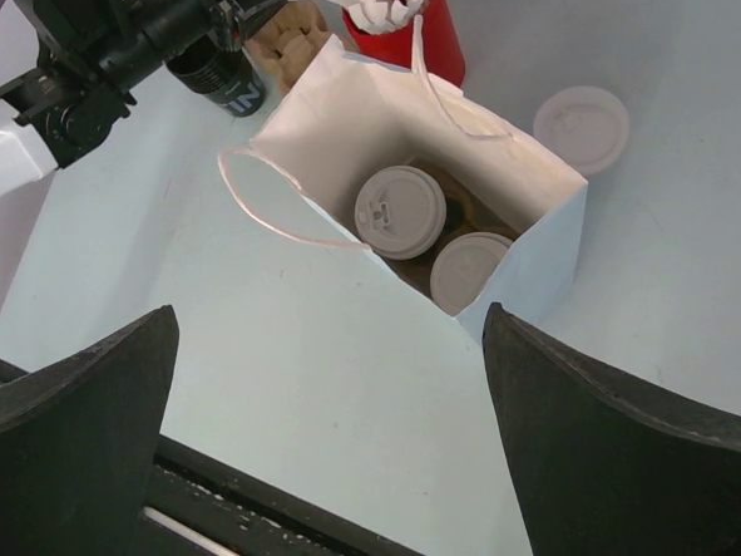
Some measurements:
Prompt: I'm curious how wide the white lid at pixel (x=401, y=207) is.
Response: Somewhere near 89 mm.

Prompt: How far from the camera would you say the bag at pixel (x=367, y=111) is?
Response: Estimated at 481 mm.

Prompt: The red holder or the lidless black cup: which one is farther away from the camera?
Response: That would be the lidless black cup.

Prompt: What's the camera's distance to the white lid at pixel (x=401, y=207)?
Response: About 520 mm from the camera.

